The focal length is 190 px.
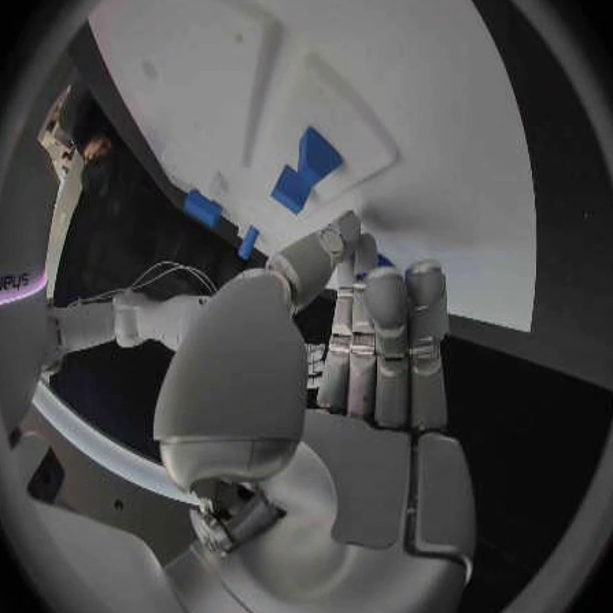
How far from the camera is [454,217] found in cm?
7.4

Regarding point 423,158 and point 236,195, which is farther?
point 236,195

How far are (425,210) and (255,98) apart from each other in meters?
0.10

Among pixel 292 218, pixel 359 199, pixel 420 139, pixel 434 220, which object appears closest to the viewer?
pixel 420 139

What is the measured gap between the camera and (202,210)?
0.25 m

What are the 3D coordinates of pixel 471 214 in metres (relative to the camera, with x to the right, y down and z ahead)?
(0.080, -0.036, 0.065)

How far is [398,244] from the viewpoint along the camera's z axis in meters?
0.13

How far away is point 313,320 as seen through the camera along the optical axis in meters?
1.12

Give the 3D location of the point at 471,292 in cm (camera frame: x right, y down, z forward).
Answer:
(13.1, -0.8, 11.4)

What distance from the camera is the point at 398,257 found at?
0.14 meters

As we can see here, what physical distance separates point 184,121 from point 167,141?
2.51 inches

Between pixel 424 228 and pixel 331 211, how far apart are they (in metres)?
0.07

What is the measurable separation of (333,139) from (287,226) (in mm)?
136

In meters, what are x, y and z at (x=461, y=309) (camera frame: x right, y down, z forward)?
(0.149, 0.003, 0.143)

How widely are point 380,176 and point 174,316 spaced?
1.371 ft

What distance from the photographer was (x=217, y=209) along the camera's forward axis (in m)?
0.26

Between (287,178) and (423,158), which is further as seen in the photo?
(287,178)

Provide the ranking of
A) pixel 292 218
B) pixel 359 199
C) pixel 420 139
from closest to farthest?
1. pixel 420 139
2. pixel 359 199
3. pixel 292 218

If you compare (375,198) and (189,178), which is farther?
(189,178)

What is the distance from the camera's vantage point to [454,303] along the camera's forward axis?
0.14 m

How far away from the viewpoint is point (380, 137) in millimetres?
60

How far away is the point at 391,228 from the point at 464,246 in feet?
0.16

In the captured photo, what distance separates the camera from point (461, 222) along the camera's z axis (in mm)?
74
